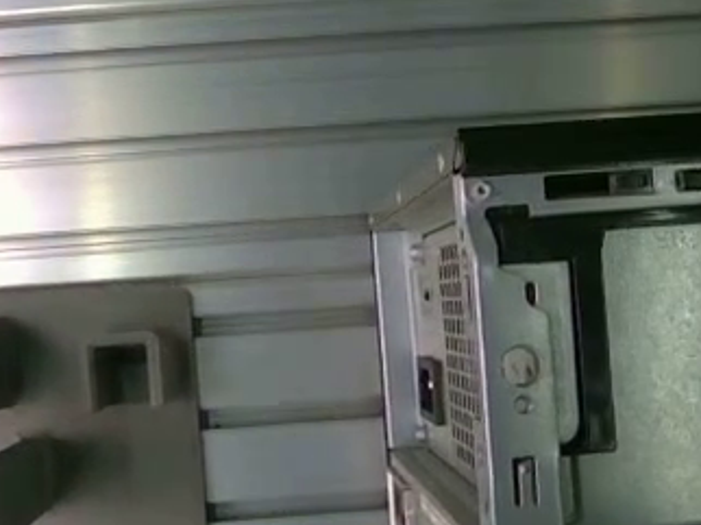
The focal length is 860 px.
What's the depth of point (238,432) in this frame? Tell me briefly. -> Estimated at 36.4 cm.
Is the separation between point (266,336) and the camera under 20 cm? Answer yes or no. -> no
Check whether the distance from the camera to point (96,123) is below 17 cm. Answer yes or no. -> no
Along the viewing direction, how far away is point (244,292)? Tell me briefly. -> Around 36.8 cm.
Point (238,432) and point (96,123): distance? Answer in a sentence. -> I get 14.6 cm.
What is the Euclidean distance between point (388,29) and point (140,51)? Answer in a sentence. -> It comes to 10.9 cm.
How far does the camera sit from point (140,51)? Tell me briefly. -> Roughly 36.9 cm from the viewpoint.
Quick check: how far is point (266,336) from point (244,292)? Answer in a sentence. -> It comes to 2.1 cm.
